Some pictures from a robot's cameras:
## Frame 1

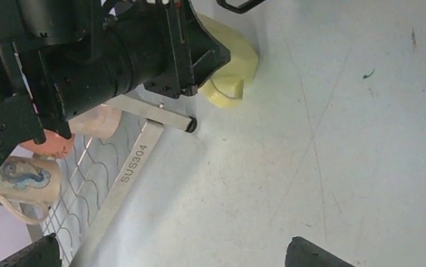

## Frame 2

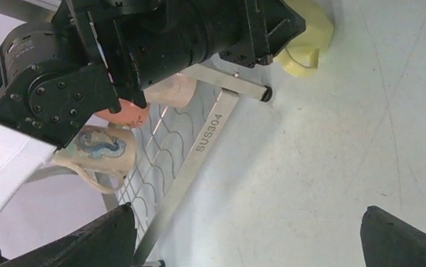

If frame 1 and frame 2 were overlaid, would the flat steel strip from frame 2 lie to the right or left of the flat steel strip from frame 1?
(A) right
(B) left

A

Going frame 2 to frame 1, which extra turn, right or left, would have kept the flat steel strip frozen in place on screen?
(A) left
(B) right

A

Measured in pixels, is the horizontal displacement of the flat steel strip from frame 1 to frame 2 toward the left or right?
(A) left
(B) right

B

